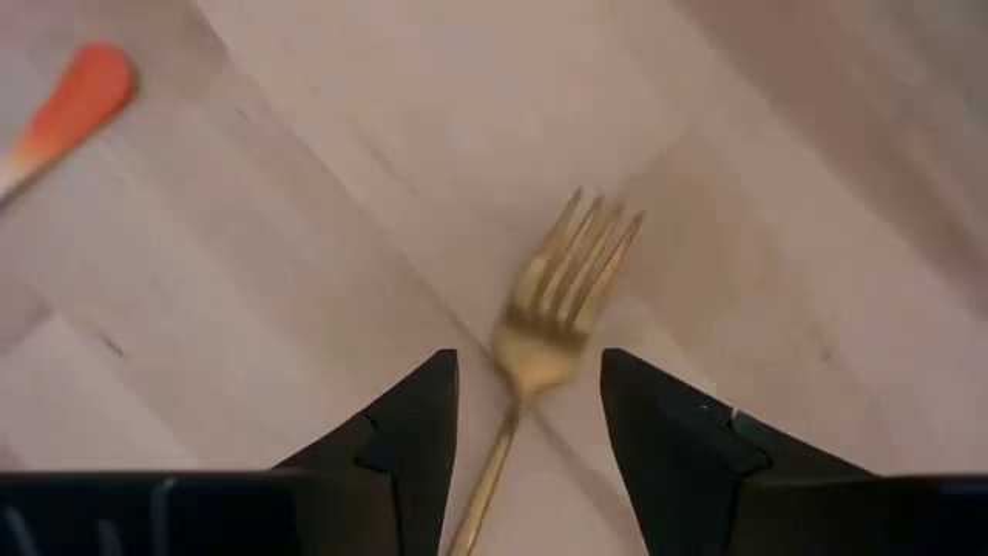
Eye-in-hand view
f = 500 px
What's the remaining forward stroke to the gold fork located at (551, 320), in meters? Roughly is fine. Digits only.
0.04
